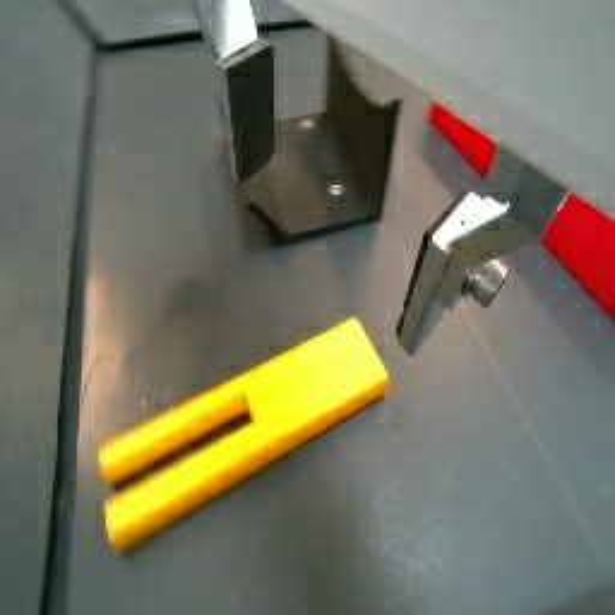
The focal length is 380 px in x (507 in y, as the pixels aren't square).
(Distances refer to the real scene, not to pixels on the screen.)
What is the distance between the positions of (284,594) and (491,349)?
165 millimetres

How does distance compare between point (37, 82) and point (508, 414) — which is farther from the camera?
point (37, 82)

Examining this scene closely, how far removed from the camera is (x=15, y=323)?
8.13 inches

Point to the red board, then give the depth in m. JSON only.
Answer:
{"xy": [580, 241], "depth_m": 0.260}

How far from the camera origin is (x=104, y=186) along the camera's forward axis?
31.1cm

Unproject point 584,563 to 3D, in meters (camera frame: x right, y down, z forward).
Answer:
(0.135, 0.090, 0.178)

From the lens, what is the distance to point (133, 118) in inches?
14.29

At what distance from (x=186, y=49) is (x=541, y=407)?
44.7cm

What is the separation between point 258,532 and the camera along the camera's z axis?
182 mm

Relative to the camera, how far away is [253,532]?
182 millimetres

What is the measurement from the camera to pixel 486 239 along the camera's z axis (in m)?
0.096

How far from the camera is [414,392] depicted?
222 millimetres

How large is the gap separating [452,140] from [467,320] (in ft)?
0.532

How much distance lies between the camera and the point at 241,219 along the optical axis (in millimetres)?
294

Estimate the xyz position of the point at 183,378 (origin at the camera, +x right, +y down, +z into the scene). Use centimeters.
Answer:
(-6.9, 3.0, 22.3)

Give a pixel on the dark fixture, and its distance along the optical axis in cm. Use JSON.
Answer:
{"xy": [325, 169], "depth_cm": 31.5}

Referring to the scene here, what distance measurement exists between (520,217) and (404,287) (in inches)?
6.86

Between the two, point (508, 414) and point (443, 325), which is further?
point (443, 325)

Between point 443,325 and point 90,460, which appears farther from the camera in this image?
point 443,325
